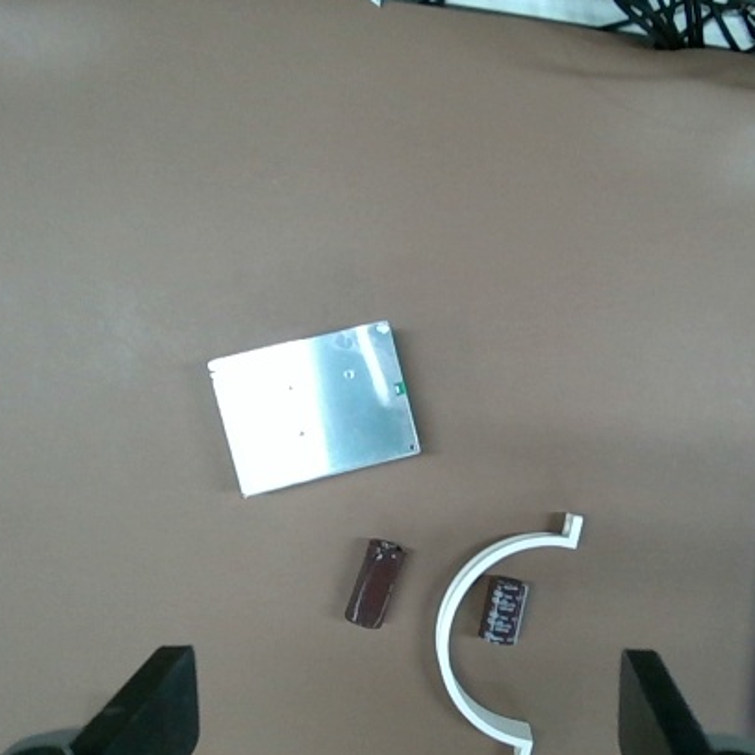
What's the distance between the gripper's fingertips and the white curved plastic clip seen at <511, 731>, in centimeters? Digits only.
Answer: 43.5
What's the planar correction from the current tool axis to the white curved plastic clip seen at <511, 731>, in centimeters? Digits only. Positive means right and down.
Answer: (5.5, 21.6)
